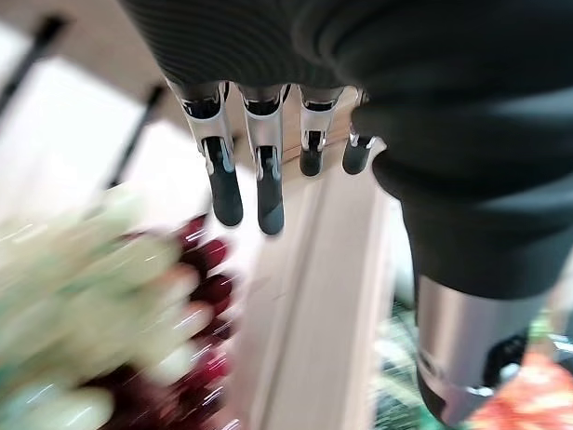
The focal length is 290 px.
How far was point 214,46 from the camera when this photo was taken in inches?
2.84

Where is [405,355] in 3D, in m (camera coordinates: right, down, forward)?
(0.106, 0.125, 0.249)

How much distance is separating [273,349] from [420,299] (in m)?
0.177

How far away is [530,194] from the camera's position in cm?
5.1

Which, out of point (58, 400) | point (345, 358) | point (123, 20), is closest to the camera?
point (58, 400)

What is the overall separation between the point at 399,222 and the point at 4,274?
0.754 feet

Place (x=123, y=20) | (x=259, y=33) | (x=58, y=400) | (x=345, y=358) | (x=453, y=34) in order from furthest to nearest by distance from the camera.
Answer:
(x=123, y=20) → (x=345, y=358) → (x=58, y=400) → (x=259, y=33) → (x=453, y=34)

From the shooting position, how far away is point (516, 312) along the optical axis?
0.203 ft

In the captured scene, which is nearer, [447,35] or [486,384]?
[447,35]

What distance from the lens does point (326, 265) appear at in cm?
22.7

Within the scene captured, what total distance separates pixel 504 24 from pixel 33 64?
263mm

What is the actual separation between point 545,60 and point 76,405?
188 mm

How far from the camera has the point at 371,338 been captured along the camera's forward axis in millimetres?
181

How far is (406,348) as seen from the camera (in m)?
0.254

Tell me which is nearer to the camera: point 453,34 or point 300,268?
point 453,34

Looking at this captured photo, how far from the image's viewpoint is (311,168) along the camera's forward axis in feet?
0.540

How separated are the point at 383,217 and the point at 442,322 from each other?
146 mm

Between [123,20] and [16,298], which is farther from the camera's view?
[123,20]

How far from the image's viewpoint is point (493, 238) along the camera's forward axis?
5.6cm

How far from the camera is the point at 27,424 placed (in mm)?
113

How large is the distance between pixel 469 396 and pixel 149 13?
0.389ft

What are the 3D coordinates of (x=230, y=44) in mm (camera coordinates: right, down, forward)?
(-13, -39, 71)

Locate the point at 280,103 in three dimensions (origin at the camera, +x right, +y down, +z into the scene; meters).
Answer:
(-0.002, -0.047, 0.127)
